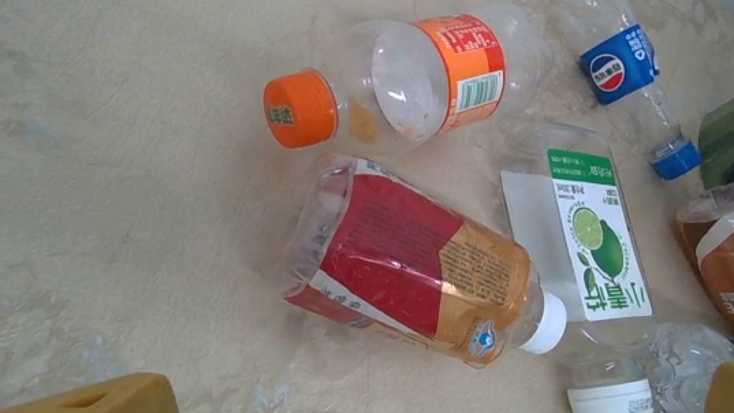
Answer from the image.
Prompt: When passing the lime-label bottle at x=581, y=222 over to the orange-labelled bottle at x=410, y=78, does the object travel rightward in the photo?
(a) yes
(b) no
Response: b

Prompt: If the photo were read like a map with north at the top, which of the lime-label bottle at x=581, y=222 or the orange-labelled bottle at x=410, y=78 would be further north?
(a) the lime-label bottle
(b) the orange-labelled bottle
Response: b

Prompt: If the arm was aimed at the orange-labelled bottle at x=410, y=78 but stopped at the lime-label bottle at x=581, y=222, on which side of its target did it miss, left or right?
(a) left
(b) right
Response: b

